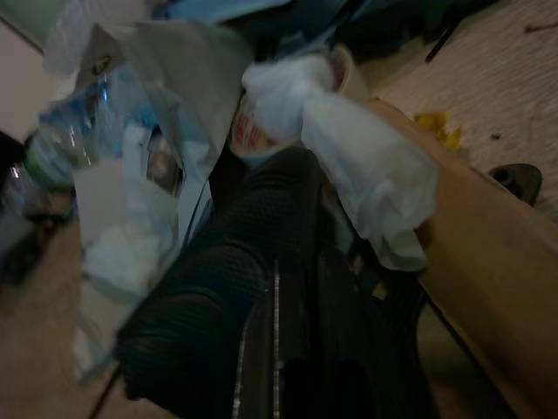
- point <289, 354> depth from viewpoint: 0.065 m
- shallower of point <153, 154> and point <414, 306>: Point <414, 306>
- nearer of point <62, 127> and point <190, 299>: Point <190, 299>
